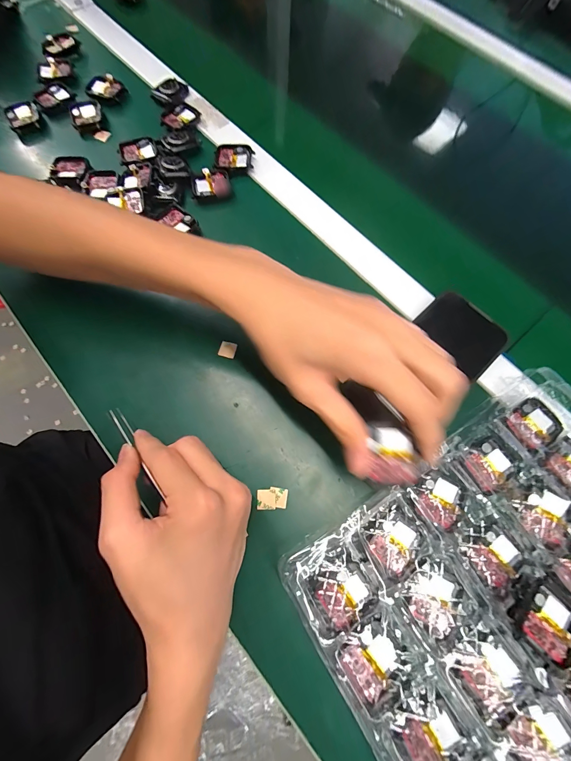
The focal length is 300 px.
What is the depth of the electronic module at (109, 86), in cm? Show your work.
Endpoints: (85, 90), (127, 90)
True size ≈ 5.5 cm
Apparent size = 127 − 85 = 42 px
Distance from the camera = focal length × true size ÷ apparent size = 300 × 5.5 ÷ 42 = 39.3 cm
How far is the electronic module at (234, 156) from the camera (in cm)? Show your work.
Endpoints: (214, 158), (252, 158)
True size ≈ 4.6 cm
Apparent size = 252 − 214 = 38 px
Distance from the camera = focal length × true size ÷ apparent size = 300 × 4.6 ÷ 38 = 36.3 cm
